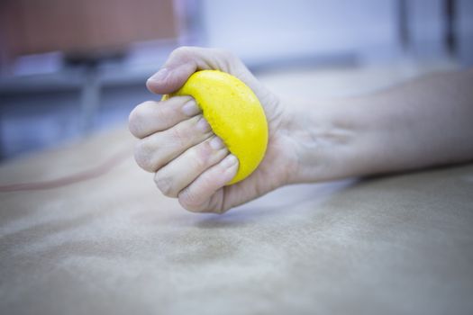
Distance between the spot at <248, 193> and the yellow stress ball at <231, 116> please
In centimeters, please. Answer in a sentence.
distance from the spot at <248, 193> to the yellow stress ball at <231, 116> is roughly 6.1 cm
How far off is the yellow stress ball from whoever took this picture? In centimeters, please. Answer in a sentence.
The yellow stress ball appears at a camera distance of 32.0 cm.
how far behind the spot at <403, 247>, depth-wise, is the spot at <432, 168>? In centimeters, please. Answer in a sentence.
From the viewpoint, the spot at <432, 168> is farther than the spot at <403, 247> by approximately 11.5 cm.
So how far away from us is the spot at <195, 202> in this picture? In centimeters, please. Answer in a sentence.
The camera sees the spot at <195, 202> at a depth of 32.9 cm.
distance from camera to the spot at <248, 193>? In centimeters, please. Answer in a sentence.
The camera sees the spot at <248, 193> at a depth of 35.9 cm.
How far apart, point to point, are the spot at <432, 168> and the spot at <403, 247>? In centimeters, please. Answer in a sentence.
Measured point to point, the spot at <432, 168> and the spot at <403, 247> are 13.3 cm apart.
